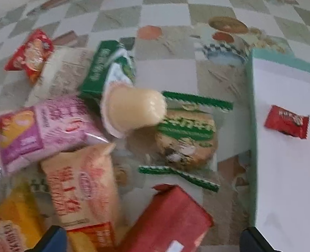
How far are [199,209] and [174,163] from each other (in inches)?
1.52

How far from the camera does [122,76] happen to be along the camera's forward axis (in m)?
0.18

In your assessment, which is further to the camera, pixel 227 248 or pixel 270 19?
pixel 270 19

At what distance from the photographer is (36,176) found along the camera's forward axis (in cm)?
17.5

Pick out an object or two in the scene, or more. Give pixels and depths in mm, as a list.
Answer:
- orange packet (83, 188): 130 mm
- red box (165, 238): 112 mm
- yellow packet (12, 232): 114 mm
- jelly cup (133, 108): 152 mm
- small red candy (287, 121): 160 mm
- pink packet (39, 134): 142 mm

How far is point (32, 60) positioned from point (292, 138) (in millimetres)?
280

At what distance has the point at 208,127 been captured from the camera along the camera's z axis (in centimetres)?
15.5

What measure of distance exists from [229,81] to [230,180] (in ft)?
0.33

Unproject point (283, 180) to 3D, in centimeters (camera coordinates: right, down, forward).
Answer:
(11.2, 4.2, 15.0)

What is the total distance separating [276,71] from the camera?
0.644 ft

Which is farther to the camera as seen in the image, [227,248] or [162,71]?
[162,71]

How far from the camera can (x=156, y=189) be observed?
0.449ft

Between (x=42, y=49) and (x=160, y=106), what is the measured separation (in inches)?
6.64

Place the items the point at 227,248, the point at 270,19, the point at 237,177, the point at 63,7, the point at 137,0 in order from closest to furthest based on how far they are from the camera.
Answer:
the point at 227,248 < the point at 237,177 < the point at 270,19 < the point at 137,0 < the point at 63,7

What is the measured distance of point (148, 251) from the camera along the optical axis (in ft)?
0.34

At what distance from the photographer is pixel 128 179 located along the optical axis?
167 millimetres

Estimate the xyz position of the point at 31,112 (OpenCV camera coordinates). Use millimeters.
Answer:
(-98, -15, 147)

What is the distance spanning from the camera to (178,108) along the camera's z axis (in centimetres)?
16.8
